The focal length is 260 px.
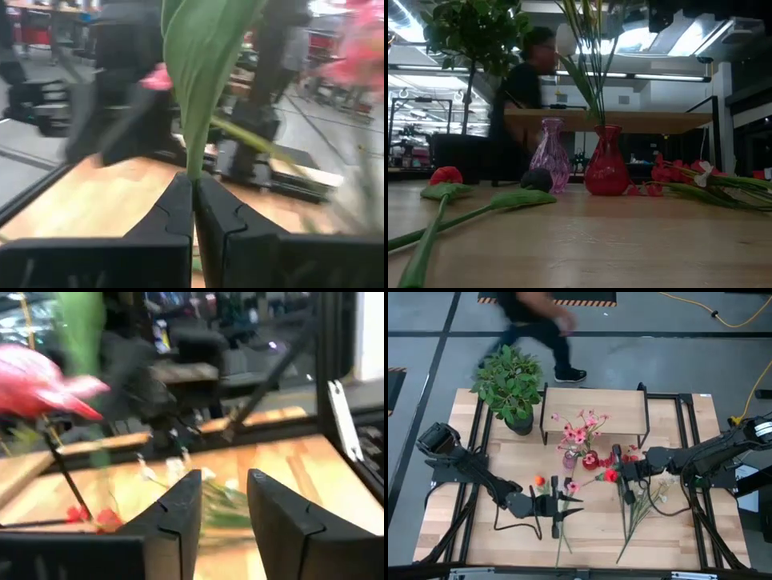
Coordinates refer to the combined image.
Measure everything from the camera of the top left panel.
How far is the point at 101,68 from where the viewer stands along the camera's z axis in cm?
20.0

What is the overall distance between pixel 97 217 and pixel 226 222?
0.391m

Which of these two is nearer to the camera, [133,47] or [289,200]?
[133,47]

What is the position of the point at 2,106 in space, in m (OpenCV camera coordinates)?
(-1.951, -0.383, 2.477)

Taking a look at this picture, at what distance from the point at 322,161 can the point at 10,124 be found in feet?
10.196

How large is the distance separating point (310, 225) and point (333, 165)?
8.596 feet

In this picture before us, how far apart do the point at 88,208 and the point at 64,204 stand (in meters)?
0.040

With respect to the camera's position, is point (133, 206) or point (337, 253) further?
point (133, 206)

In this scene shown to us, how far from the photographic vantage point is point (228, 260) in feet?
0.210

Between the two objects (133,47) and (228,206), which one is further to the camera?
(133,47)

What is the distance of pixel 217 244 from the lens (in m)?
0.071

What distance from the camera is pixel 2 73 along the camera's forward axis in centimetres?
57.0

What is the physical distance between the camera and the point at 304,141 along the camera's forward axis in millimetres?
3283

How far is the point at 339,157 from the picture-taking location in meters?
3.068

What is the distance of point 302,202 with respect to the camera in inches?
23.14

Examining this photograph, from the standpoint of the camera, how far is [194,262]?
0.368 metres

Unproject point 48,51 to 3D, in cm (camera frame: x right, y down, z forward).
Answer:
(-222.4, -143.3, 380.7)
